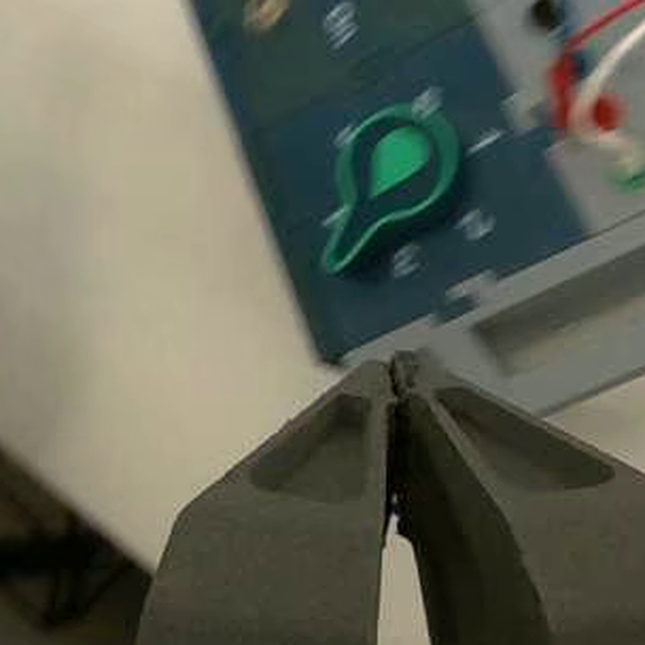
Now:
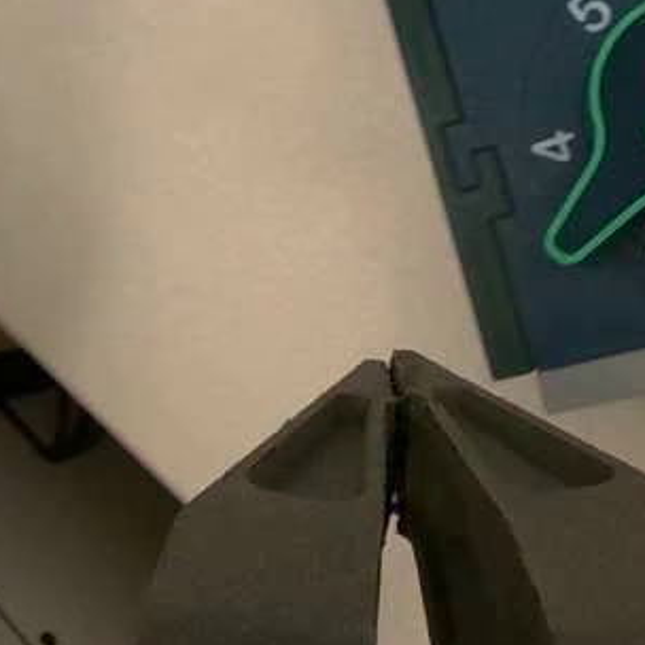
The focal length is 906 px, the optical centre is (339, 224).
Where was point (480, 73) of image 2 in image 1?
[293, 181]
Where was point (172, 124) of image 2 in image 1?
[126, 275]
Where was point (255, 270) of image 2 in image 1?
[188, 368]
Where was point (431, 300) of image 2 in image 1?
[310, 367]
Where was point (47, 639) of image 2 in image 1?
out of view
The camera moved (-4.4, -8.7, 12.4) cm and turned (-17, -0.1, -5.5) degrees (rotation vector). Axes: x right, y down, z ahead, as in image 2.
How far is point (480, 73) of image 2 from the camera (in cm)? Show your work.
Match in image 1: (293, 181)
Lens distortion: small
Without the rotation = (293, 181) rotated by (17, 0.1, 5.5) degrees = (310, -105)
Parallax in y = -105 − 73 = -178 px
Pixels from centre = -105 − 224 = -329 px
Depth = (focal length × move down − pixels from centre × move ahead) ÷ parallax = (906 × (-8.7) − (-329) × 12.4) ÷ (-178) = (-7882.2 − (-4079.6)) ÷ (-178) = -3802.6 ÷ (-178) = 21.4 cm
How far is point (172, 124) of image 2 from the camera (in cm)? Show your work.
Match in image 1: (126, 275)
Lens distortion: small
Without the rotation = (126, 275) rotated by (17, 0.1, 5.5) degrees = (130, -19)
Parallax in y = -19 − 124 = -143 px
Pixels from centre = -19 − 224 = -243 px
Depth = (focal length × move down − pixels from centre × move ahead) ÷ parallax = (906 × (-8.7) − (-243) × 12.4) ÷ (-143) = (-7882.2 − (-3013.2)) ÷ (-143) = -4869 ÷ (-143) = 34.0 cm
